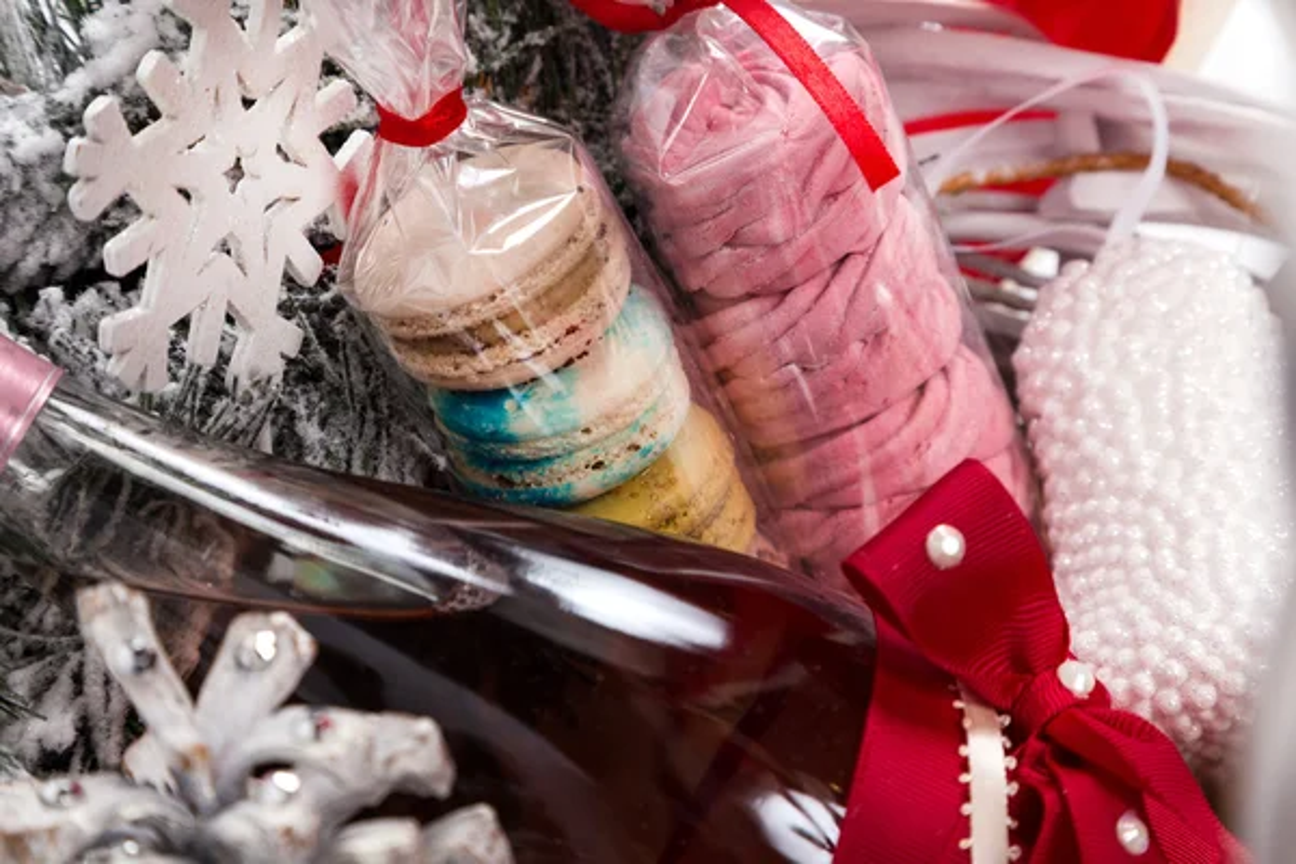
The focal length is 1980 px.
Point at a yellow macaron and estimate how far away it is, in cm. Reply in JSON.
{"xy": [687, 491], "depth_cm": 35.4}
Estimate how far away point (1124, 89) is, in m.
0.461
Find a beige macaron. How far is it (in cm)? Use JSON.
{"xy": [495, 268], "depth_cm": 33.2}
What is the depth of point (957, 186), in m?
0.485
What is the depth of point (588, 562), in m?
0.328
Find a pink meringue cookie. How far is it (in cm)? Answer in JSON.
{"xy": [757, 173], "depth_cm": 36.5}
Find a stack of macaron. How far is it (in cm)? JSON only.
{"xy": [547, 348], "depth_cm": 33.5}
